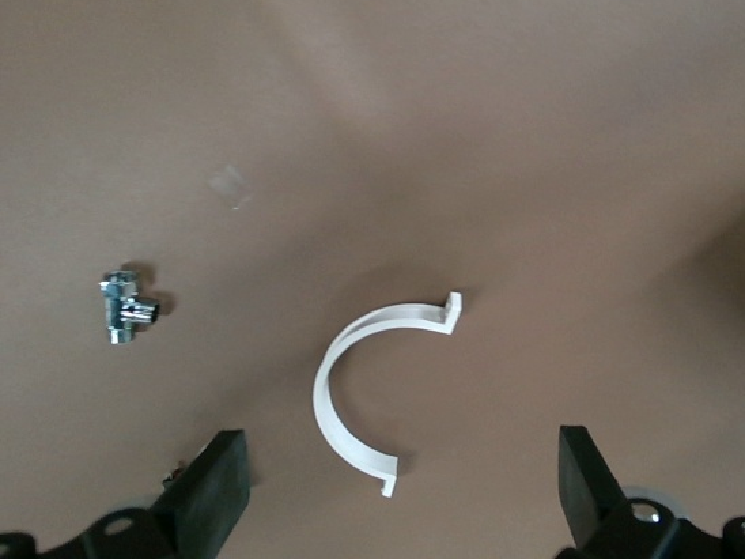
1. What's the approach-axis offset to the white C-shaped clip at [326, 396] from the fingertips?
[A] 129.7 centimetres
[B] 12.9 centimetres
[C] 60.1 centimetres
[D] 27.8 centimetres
D
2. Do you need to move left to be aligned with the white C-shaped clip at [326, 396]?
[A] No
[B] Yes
B
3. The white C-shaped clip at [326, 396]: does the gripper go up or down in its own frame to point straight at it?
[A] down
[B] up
A
